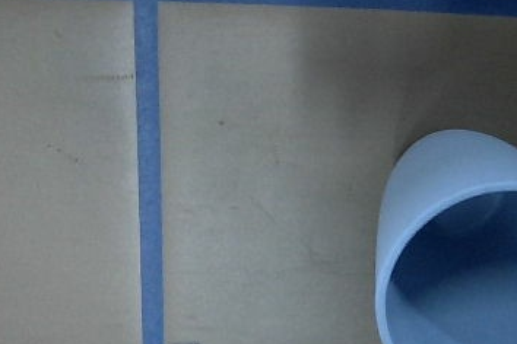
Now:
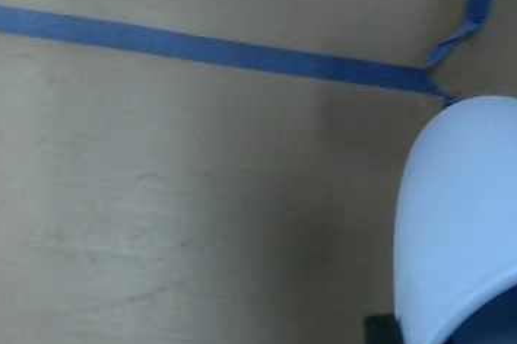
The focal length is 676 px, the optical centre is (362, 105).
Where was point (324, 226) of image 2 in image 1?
out of view
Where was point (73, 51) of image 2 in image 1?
[355, 17]
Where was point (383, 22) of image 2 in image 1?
out of view
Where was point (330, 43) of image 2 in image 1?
out of view
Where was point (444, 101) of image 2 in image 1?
out of view
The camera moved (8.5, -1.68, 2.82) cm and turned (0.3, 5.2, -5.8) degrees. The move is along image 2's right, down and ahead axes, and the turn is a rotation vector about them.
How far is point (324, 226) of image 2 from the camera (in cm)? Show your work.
In image 1: out of view, so can't triangulate
Depth ≈ 28.6 cm
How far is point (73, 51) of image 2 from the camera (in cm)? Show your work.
In image 1: (355, 17)
Lens distortion: small
Corrected for the turn = (355, 17) rotated by (-0.3, -5.2, 5.8) degrees = (302, 17)
Shift in x = 302 - 73 = 229 px
Pixels from centre = 302 - 362 = -60 px
Depth = (focal length · move right - pixels from centre · move ahead) / shift = (676 · 8.5 - (-60) · 2.82) / 229 = (5746 - (-169.2)) / 229 = 5915.2 / 229 = 25.8 cm
